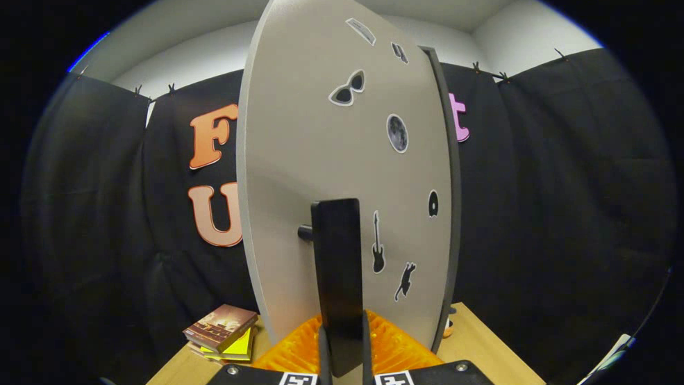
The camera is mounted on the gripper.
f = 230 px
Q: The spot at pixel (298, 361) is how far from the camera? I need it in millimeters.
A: 75
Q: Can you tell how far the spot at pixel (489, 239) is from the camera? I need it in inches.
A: 31.1
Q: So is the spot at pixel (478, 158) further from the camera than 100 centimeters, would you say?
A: No.
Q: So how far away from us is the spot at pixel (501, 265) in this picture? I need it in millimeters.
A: 782
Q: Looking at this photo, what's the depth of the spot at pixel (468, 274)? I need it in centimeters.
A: 79.0
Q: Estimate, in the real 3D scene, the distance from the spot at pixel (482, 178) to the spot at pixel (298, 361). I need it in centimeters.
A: 94.3
